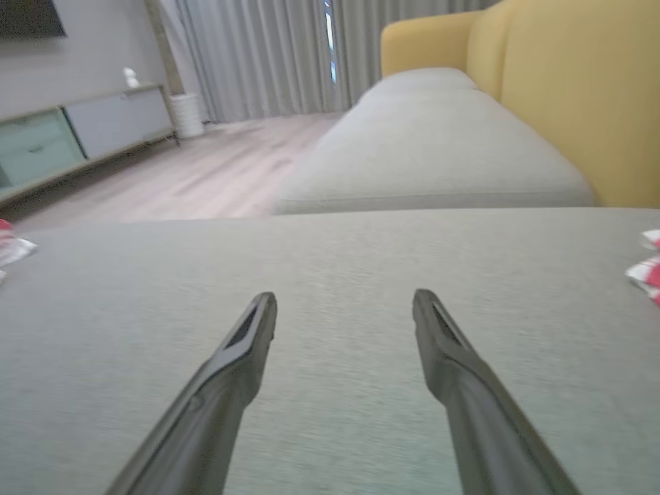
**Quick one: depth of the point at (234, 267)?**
317 millimetres.

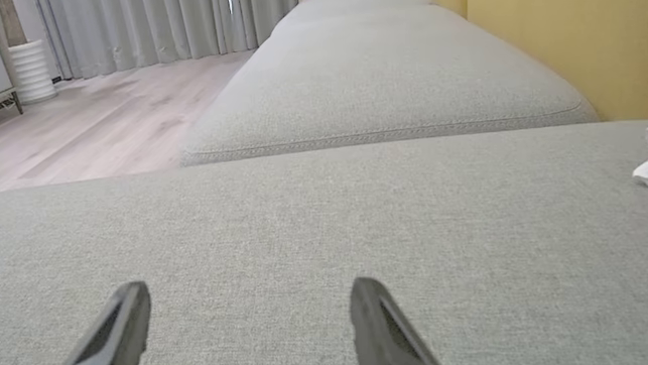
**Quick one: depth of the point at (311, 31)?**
1301 millimetres.

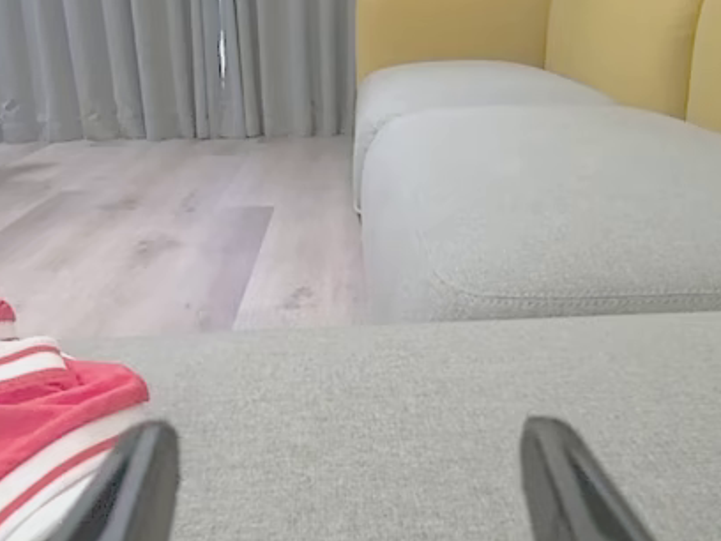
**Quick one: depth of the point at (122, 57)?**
3827 millimetres.

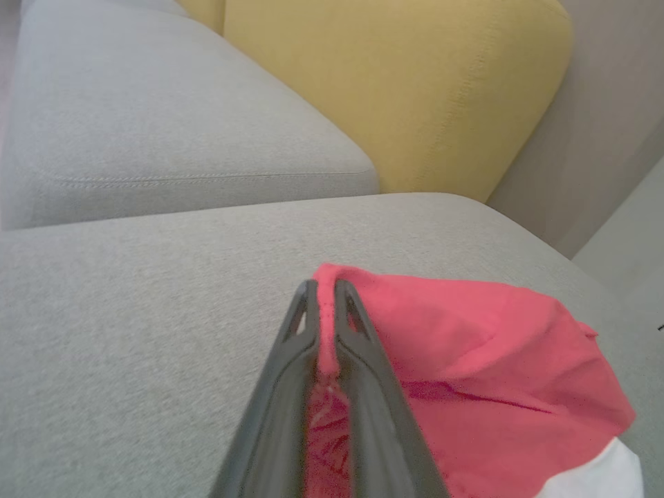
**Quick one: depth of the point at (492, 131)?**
646 millimetres.

